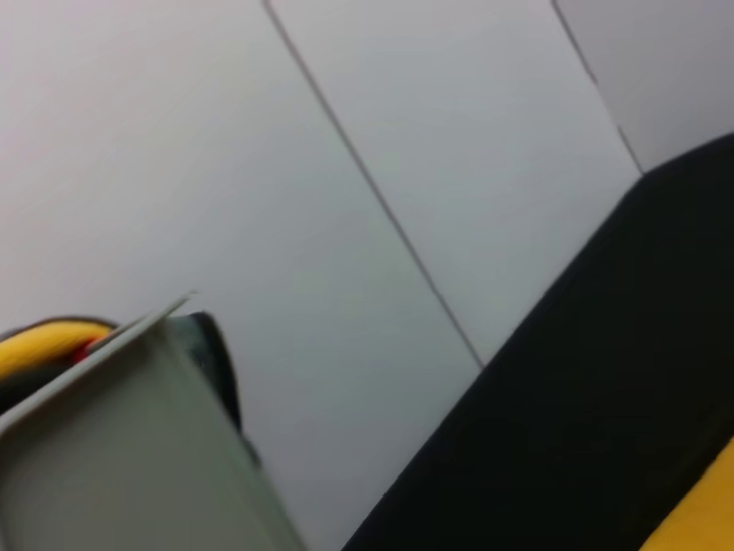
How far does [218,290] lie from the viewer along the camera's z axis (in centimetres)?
45.7

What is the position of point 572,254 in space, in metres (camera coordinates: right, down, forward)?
(0.202, -0.024, 0.665)

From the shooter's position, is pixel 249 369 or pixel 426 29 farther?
pixel 426 29

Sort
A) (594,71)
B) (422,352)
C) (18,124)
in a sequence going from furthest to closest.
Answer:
1. (594,71)
2. (422,352)
3. (18,124)

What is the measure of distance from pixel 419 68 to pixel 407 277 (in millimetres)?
176

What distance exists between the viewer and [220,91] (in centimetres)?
47.3

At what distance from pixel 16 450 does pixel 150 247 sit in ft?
0.923

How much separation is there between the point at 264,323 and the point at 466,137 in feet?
0.831

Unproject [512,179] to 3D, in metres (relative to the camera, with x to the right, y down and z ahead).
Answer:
(0.138, -0.090, 0.633)

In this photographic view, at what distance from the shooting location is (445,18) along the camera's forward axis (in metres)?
0.609

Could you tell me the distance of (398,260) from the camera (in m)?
0.547

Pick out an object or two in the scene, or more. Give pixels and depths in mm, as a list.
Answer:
- white wall (401,139): 559 mm

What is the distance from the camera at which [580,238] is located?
2.206 ft

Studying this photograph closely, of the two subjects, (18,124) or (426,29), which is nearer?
(18,124)

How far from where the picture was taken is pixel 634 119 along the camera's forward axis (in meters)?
0.724

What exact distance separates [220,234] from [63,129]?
0.365 feet

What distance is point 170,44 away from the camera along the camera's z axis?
1.497 feet

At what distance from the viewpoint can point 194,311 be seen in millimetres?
447
